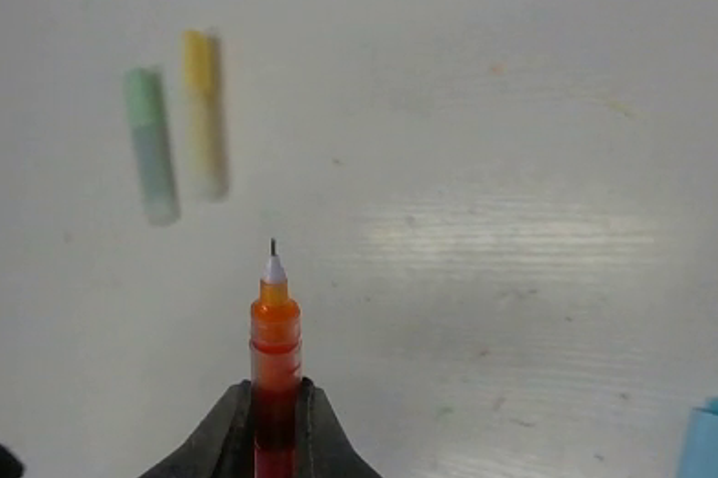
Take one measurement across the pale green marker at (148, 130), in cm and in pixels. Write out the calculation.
Physical span: about 11.8 cm
Opposite edges: (140, 68), (162, 224)
Span in the image = sqrt((162 - 140)^2 + (224 - 68)^2) = 158 px
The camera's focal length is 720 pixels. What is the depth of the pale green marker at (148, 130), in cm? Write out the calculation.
Distance = focal length * physical span / span in the image = 720 * 11.8 / 158 = 53.8 cm
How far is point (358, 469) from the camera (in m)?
0.099
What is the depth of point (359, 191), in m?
0.432
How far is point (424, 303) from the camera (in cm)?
40.6
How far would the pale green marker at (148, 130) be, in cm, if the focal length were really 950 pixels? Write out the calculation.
Distance = focal length * physical span / span in the image = 950 * 11.8 / 158 = 70.9 cm
